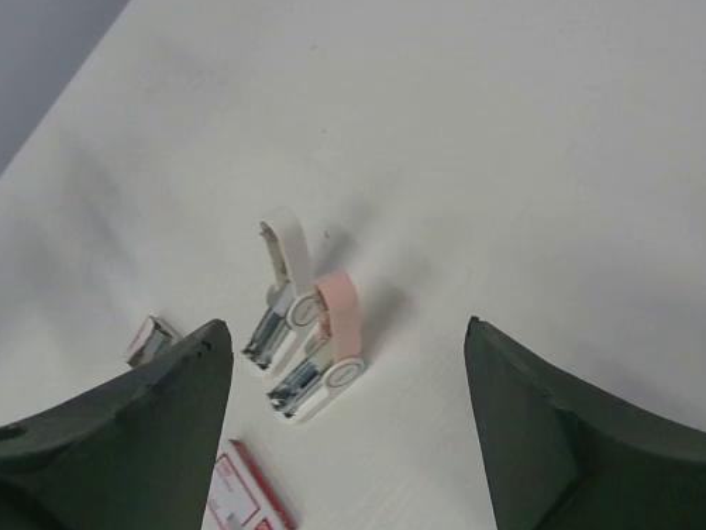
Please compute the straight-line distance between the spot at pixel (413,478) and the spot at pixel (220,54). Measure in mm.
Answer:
414 millimeters
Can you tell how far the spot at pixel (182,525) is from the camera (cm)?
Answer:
Estimated at 10 centimeters.
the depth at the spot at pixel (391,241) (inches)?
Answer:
About 13 inches.
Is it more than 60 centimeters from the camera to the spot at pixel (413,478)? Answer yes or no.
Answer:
no
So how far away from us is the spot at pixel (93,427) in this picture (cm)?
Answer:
The camera is 8 centimeters from the spot at pixel (93,427).
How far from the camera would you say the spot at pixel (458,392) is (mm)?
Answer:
Its depth is about 282 millimeters.
